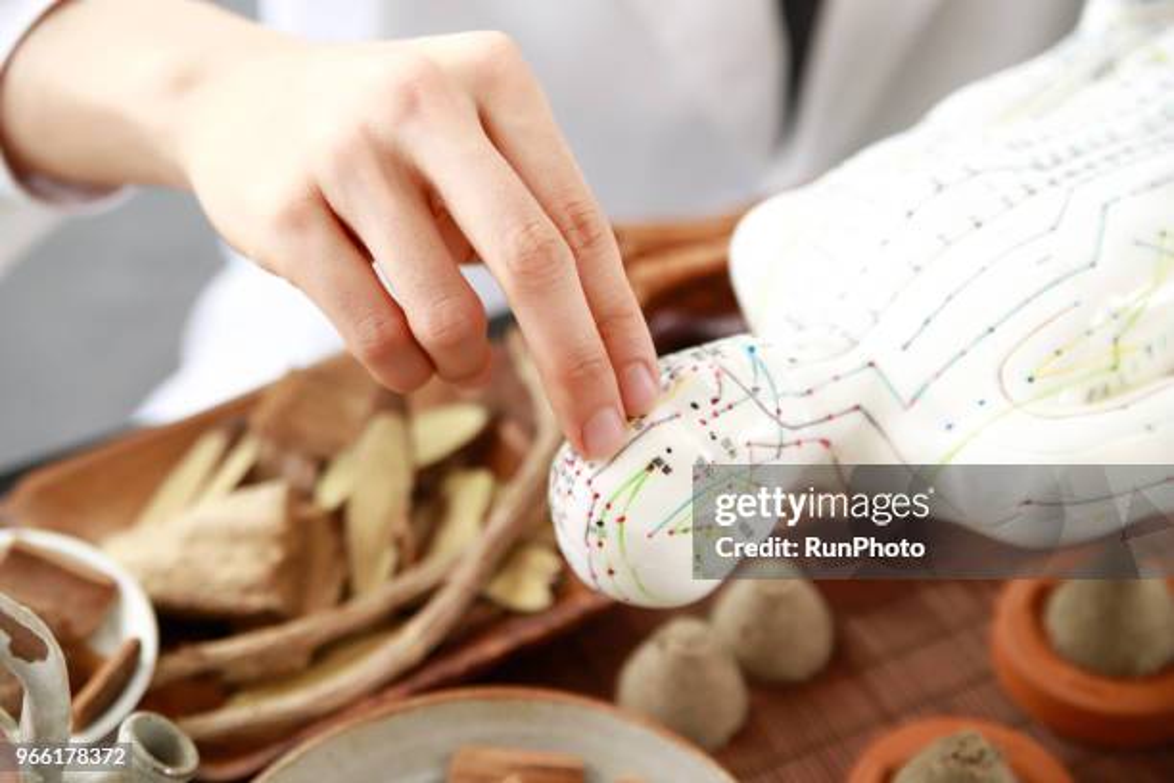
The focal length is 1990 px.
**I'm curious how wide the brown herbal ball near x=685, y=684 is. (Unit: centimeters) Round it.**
3

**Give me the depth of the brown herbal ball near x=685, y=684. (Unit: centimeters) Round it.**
52

